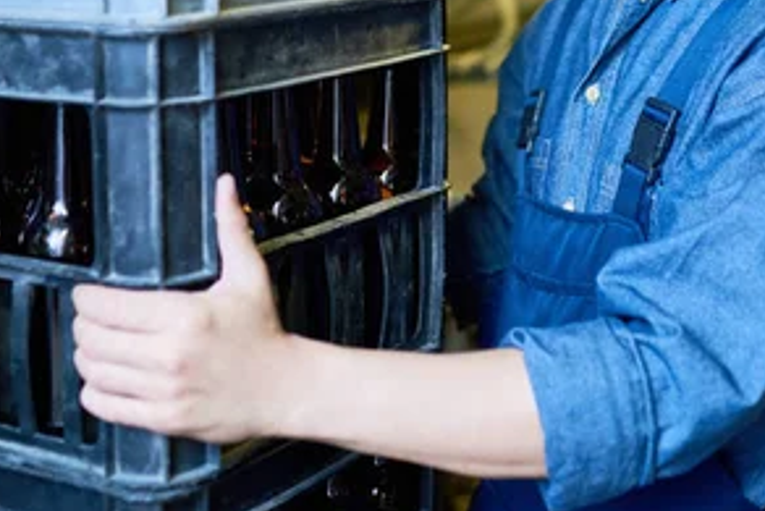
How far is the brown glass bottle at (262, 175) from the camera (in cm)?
141.3
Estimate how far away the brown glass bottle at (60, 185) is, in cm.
127.3
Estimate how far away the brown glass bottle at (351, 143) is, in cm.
149.4
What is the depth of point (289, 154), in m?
1.423
